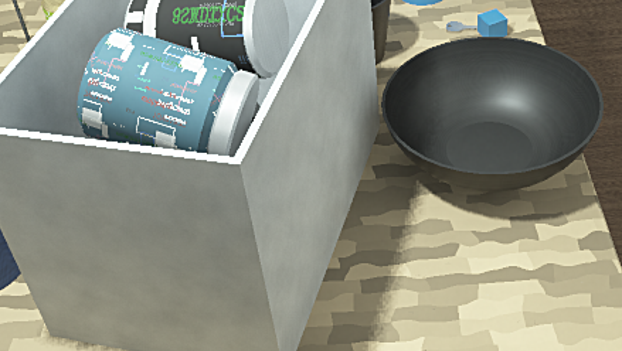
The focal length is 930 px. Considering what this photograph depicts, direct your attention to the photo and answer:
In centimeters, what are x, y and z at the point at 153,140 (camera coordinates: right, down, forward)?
(-10.4, -2.3, 62.1)

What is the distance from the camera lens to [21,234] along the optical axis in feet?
2.223

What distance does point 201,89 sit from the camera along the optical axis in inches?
24.03

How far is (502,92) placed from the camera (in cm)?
90.0

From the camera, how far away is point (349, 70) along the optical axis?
0.774 meters

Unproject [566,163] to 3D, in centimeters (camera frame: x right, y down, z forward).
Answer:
(21.2, -1.0, 77.0)

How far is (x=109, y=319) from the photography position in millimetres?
722

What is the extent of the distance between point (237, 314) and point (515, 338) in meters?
0.214

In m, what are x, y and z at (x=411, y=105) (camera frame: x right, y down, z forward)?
(0.096, -0.067, 0.881)

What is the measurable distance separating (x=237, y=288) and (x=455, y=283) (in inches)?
7.94

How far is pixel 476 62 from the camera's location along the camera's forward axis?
2.960 feet

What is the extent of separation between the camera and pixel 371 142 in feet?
2.909

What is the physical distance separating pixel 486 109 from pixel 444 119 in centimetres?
4.4

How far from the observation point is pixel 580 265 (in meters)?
0.757

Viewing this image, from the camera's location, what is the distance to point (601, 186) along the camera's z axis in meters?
2.068
